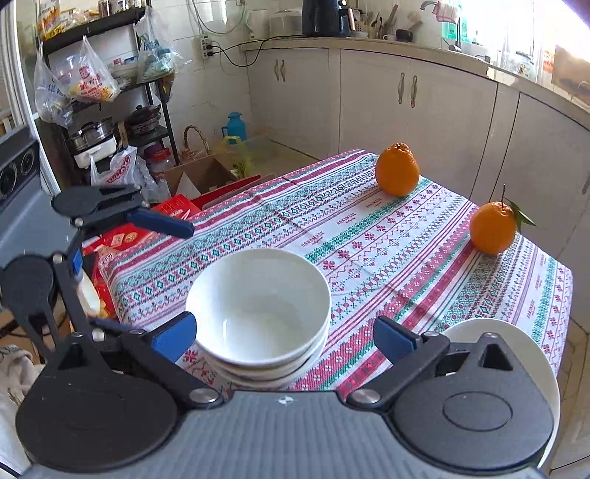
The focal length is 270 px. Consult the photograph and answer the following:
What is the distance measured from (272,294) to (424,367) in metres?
0.185

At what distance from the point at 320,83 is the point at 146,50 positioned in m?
0.901

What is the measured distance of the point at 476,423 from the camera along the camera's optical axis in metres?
0.037

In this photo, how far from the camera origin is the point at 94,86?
0.826 m

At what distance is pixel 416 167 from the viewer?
1.361 feet

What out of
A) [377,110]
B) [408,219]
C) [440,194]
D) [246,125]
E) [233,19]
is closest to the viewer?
[408,219]

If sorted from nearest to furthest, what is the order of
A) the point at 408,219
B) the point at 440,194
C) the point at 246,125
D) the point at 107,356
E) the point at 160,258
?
the point at 107,356 < the point at 160,258 < the point at 408,219 < the point at 440,194 < the point at 246,125

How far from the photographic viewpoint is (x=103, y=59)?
1.011 metres

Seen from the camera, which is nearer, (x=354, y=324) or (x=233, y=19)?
(x=354, y=324)

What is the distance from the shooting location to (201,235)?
0.403 meters

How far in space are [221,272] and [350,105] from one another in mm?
1267

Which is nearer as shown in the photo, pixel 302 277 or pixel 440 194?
pixel 302 277

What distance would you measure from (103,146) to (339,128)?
3.972 feet

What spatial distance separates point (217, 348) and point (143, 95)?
1.724m

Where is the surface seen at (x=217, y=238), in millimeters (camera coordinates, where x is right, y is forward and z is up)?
(-100, 397, 21)

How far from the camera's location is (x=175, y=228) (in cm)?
21.3

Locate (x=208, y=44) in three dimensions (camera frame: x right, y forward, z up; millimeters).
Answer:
(-485, 1315, 1310)

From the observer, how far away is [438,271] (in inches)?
13.04

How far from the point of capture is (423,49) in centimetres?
71.7

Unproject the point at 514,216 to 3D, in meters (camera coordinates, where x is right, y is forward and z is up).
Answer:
(0.339, 0.299, 0.054)

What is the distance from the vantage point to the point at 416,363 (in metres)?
0.071

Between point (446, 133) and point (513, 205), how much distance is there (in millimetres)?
773

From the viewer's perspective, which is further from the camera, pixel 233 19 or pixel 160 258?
pixel 233 19
